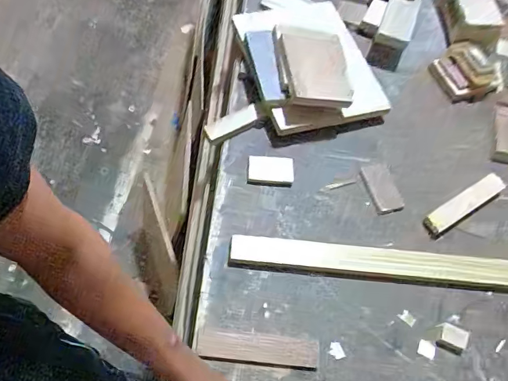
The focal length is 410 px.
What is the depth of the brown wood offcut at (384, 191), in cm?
69.8
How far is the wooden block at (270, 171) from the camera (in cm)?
69.5
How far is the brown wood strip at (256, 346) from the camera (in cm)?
58.9
